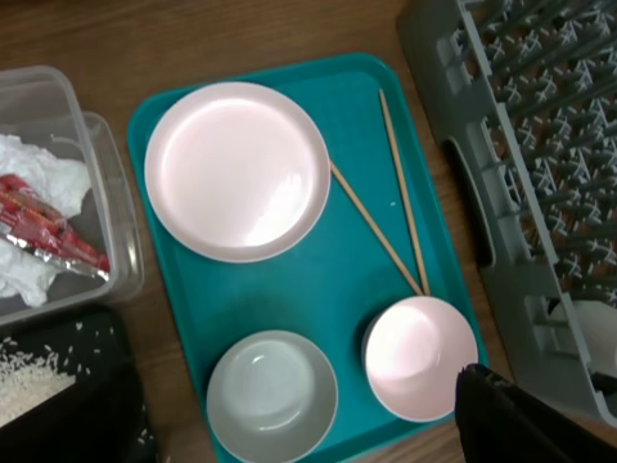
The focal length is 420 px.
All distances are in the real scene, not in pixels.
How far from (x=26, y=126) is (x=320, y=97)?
0.297m

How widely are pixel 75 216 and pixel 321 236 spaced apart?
243 mm

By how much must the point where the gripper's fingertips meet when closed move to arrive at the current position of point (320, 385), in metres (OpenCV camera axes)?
(0.015, 0.117, 0.316)

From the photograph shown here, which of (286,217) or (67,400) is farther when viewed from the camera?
(286,217)

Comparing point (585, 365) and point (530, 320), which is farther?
point (530, 320)

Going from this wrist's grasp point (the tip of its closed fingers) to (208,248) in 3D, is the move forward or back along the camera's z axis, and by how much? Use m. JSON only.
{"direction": "forward", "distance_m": 0.317}

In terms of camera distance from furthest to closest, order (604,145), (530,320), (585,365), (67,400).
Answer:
(604,145), (530,320), (585,365), (67,400)

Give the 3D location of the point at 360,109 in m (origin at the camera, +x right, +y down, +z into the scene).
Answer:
(0.059, -0.138, 0.476)

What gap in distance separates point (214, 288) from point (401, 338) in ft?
0.678

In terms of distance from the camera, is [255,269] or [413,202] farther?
[413,202]

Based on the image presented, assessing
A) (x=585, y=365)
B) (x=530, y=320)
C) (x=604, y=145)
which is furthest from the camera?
(x=604, y=145)

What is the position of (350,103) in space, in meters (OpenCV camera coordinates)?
(0.047, -0.145, 0.475)

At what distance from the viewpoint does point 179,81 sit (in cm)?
43.9

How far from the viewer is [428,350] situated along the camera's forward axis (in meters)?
0.458

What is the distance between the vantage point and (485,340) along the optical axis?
481 millimetres

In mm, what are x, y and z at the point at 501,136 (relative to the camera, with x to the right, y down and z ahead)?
(192, -94, 418)

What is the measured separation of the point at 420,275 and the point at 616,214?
0.881ft

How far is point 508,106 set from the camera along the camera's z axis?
0.490 meters

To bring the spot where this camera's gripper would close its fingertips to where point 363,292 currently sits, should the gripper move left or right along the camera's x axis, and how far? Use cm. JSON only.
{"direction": "right", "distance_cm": 6.1}

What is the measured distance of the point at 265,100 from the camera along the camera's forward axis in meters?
0.441

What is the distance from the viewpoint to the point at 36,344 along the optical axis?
382mm

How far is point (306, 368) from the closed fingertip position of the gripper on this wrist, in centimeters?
34.6

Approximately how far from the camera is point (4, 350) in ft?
1.232

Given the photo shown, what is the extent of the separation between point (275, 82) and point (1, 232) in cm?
29.9

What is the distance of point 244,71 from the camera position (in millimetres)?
455

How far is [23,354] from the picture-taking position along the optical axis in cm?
37.8

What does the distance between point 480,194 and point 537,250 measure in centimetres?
8.0
